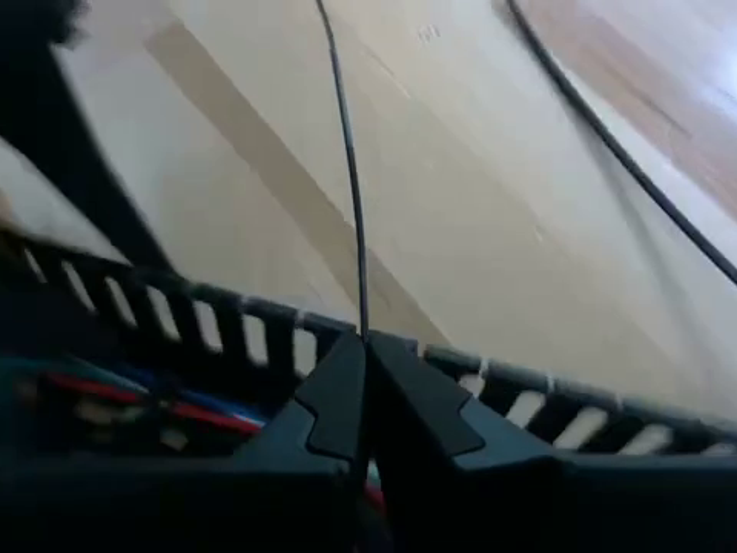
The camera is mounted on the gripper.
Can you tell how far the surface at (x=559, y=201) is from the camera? The camera is 6.2 in from the surface at (x=559, y=201).
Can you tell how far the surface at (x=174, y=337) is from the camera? The camera is 5.5 in from the surface at (x=174, y=337).
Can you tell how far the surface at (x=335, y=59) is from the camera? The camera is 6.9 in from the surface at (x=335, y=59).
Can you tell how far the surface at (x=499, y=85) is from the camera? The camera is 6.7 in from the surface at (x=499, y=85).
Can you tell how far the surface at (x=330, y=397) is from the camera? The camera is 2.9 in from the surface at (x=330, y=397).
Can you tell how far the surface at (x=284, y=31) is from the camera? The camera is 7.1 in from the surface at (x=284, y=31).
